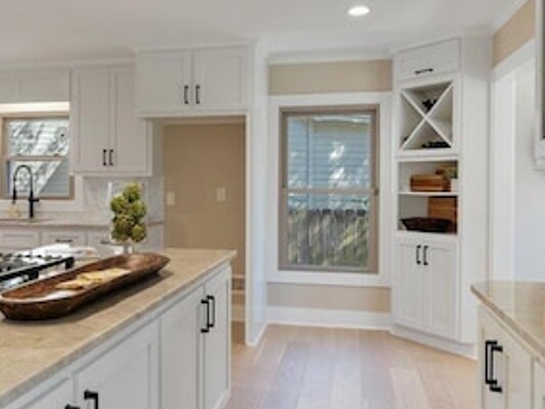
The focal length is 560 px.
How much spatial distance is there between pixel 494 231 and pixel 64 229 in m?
3.46

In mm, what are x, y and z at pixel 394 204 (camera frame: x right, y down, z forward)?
(1003, -11, 4801)

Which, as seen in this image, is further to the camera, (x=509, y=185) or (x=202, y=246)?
(x=202, y=246)

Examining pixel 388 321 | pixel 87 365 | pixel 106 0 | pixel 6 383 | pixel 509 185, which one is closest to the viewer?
pixel 6 383

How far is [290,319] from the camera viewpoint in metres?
5.16

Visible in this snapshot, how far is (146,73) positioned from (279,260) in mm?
2056

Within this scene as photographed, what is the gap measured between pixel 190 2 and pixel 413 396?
9.24 ft

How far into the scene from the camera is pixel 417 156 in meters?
4.55

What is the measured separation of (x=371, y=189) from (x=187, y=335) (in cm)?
310

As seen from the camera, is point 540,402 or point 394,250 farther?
point 394,250

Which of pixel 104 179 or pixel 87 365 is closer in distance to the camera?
pixel 87 365

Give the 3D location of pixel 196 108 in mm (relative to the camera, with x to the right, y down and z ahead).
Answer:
(-631, -789, 4467)

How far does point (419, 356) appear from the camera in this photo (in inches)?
172

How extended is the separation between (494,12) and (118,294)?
10.4 ft

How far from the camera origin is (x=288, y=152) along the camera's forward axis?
519 cm

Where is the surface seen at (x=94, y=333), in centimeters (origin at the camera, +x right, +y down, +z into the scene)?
(-48, 34, 147)

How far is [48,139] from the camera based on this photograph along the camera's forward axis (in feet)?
17.7

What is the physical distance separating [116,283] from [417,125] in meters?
3.43

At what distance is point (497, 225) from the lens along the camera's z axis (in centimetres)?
427

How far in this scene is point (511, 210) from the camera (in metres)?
4.25

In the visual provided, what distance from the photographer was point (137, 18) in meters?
3.74

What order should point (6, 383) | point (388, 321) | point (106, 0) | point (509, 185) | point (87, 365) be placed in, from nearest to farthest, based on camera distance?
point (6, 383) < point (87, 365) < point (106, 0) < point (509, 185) < point (388, 321)

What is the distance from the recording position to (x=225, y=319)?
308 cm
